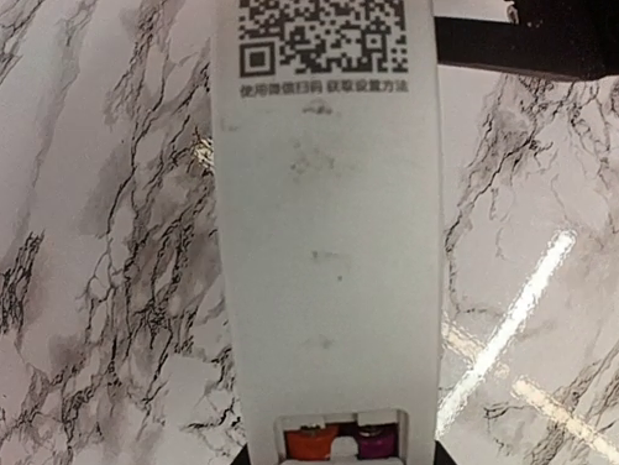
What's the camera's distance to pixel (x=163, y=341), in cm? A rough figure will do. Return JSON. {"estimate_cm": 20}
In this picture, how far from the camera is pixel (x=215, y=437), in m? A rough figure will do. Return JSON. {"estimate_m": 0.19}
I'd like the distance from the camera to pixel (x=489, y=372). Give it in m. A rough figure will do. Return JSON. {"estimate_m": 0.19}
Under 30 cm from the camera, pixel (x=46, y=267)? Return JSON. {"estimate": true}
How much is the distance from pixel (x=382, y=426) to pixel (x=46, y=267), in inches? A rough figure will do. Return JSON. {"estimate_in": 8}
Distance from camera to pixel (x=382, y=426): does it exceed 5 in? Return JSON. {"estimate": false}
